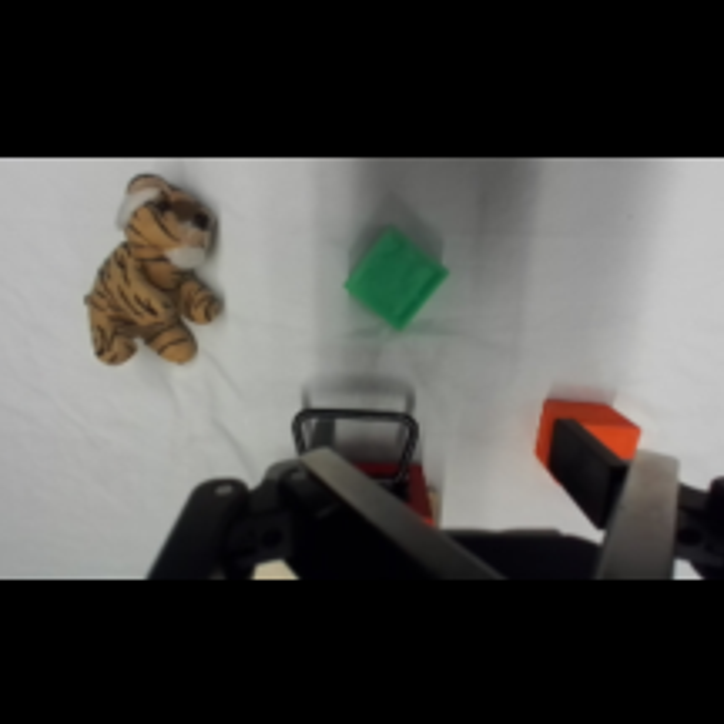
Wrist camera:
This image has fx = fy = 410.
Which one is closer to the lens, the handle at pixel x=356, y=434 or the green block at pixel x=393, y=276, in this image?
green block

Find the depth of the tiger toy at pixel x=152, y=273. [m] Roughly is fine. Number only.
0.31

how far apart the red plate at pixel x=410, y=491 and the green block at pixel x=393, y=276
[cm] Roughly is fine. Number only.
18

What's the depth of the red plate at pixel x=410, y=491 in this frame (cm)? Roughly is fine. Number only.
33

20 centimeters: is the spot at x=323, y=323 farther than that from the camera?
yes

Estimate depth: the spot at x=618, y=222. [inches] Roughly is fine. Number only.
13

